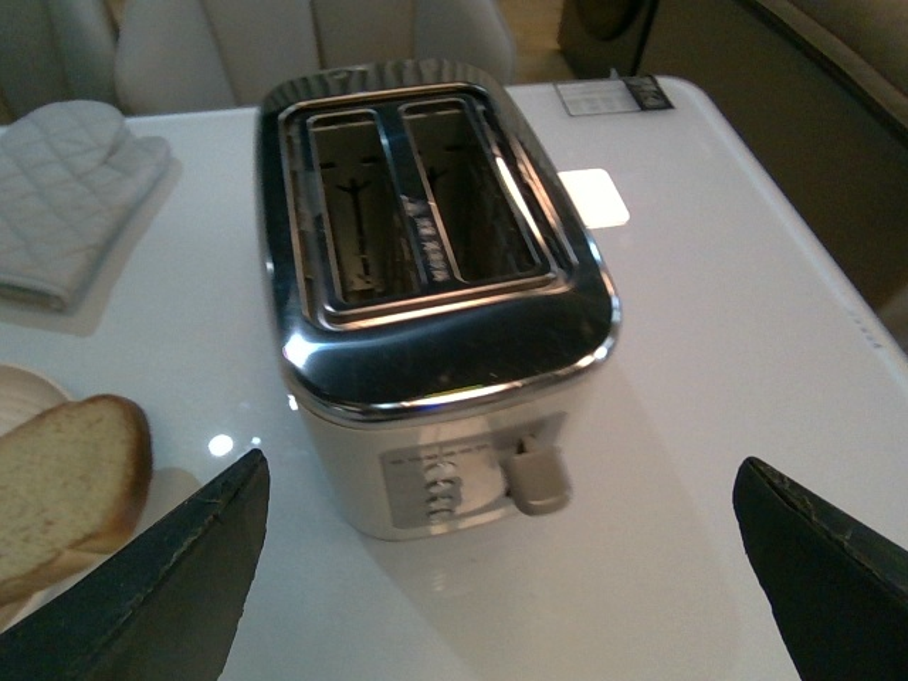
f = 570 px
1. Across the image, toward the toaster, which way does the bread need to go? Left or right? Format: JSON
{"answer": "right"}
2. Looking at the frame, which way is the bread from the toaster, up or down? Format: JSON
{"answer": "down"}
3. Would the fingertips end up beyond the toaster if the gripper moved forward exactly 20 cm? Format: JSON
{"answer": true}
